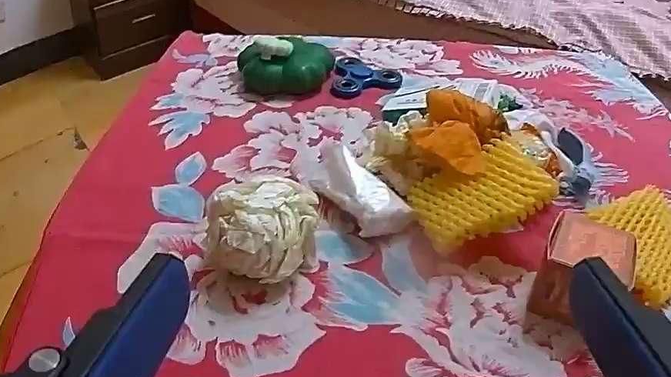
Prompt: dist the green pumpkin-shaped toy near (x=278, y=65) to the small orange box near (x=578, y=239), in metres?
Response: 0.300 m

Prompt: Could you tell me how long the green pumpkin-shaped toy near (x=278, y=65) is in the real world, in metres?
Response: 0.092 m

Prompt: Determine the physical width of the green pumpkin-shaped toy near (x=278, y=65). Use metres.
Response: 0.053 m

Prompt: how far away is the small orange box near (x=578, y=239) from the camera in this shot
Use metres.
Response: 0.234 m

